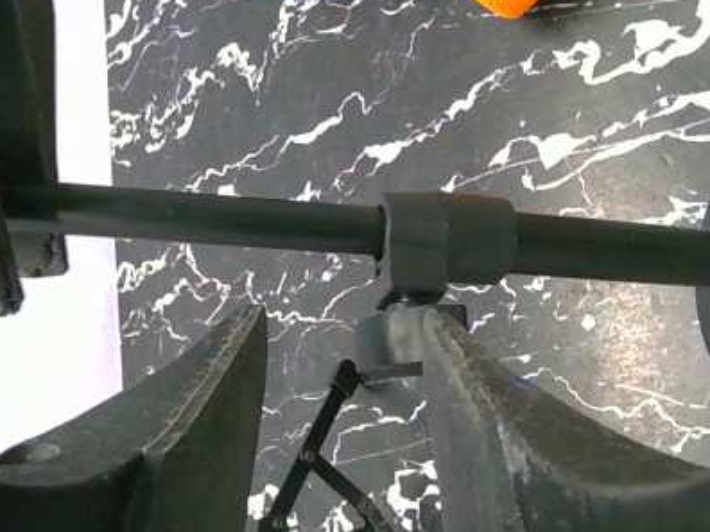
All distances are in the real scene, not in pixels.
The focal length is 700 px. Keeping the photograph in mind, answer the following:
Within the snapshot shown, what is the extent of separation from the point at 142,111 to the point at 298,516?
1.255 ft

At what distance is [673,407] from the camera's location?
278 millimetres

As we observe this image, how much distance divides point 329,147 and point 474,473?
368 millimetres

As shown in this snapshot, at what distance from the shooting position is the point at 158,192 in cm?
16.1

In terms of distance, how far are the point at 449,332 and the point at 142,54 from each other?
0.589 metres

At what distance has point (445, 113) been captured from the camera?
14.60 inches

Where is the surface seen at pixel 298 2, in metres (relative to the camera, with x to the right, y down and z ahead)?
(-0.038, -0.179, 0.469)

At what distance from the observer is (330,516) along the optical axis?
418 mm

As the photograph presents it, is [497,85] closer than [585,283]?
No

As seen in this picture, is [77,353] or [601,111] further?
[77,353]

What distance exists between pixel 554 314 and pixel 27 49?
24.1 cm

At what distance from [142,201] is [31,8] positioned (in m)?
0.053

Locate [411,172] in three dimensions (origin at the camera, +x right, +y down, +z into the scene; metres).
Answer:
(0.031, -0.051, 0.386)

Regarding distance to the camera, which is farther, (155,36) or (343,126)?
(155,36)

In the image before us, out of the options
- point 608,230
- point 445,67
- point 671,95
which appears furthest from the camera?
point 445,67

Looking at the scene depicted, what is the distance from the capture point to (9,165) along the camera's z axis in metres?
0.161

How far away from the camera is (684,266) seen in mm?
177

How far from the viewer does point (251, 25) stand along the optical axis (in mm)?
508

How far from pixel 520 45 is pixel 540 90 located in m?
0.027

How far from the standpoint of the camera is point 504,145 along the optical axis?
1.124 ft

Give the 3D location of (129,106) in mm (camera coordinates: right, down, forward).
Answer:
(-209, -149, 647)

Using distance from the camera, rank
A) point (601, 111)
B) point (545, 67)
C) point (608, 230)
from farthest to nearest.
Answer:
point (545, 67) > point (601, 111) > point (608, 230)

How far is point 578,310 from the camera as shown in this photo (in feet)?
1.017
